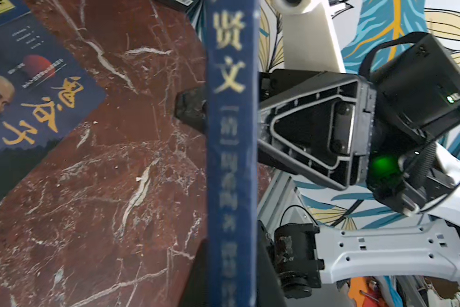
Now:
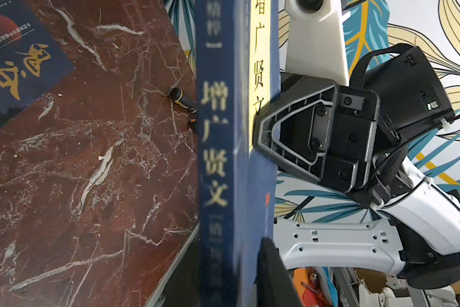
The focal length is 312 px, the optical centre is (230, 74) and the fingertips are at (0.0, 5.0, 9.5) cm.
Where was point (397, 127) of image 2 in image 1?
[421, 124]
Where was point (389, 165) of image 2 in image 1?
[418, 166]
